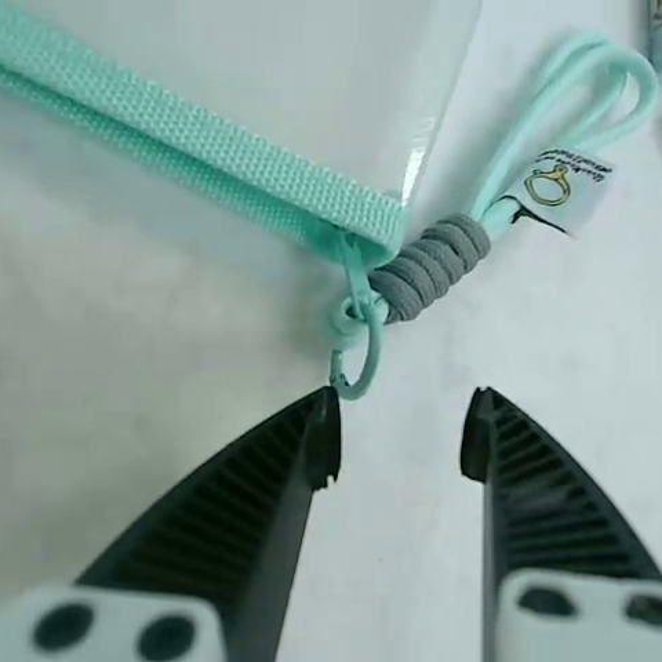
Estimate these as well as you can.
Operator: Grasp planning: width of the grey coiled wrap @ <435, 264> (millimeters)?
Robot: 16 mm.
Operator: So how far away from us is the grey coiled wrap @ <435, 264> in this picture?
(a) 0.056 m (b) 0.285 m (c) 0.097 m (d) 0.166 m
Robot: (d)
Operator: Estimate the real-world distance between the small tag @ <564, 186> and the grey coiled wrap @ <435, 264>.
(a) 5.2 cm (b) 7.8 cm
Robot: (a)
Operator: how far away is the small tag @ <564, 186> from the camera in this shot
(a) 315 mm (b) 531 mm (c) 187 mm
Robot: (c)
